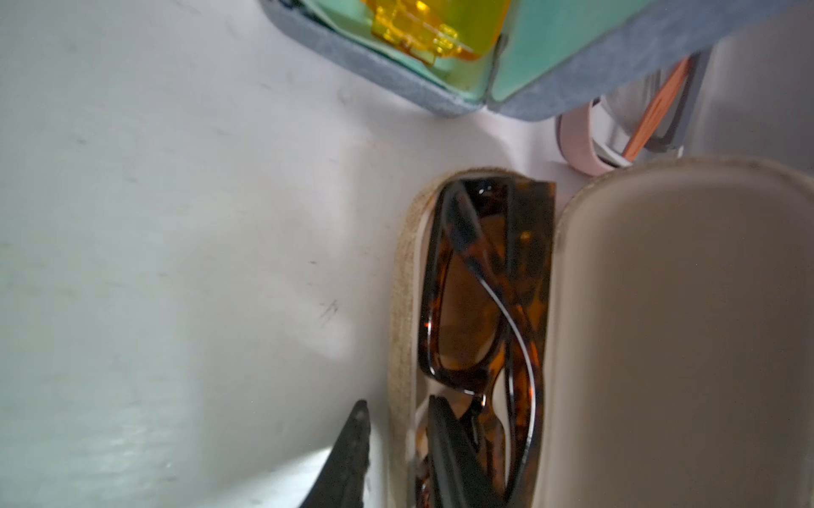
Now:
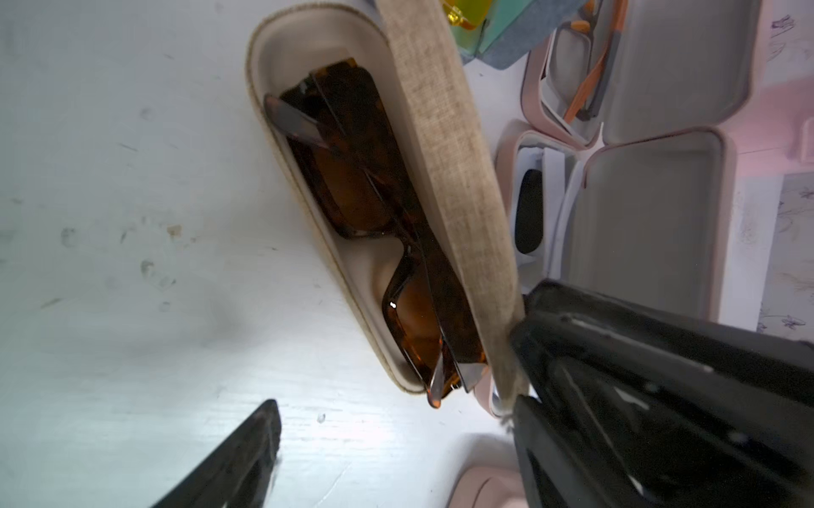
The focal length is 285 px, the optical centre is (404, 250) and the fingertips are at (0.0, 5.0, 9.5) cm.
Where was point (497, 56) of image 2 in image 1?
[525, 109]
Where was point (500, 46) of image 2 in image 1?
[531, 97]
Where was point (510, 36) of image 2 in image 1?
[552, 85]
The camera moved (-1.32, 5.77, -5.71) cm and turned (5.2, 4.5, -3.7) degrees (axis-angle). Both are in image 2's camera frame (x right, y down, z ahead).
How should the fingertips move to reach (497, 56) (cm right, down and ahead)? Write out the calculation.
Same point in image 1: (525, 109)
Lens distortion: small, but non-square pixels can throw off triangulation
Depth ~ 13.4 cm
Right of the camera ~ 4.4 cm
Down from the camera ~ -8.6 cm
Offset = (right, down, depth) - fingertips = (4.4, -8.6, 13.4) - (0.0, 5.0, 9.5) = (4.4, -13.6, 3.9) cm
Would closing now pinch that exact spot? no
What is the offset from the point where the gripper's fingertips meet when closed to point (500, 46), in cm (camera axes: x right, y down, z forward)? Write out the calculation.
Same point in image 1: (531, 97)
Lens distortion: small, but non-square pixels can throw off triangulation
Depth ~ 12.7 cm
Right of the camera ~ 4.3 cm
Down from the camera ~ -8.6 cm
Offset = (right, down, depth) - fingertips = (4.3, -8.6, 12.7) - (0.0, 5.0, 9.5) = (4.3, -13.6, 3.2) cm
Would closing now pinch that exact spot? no
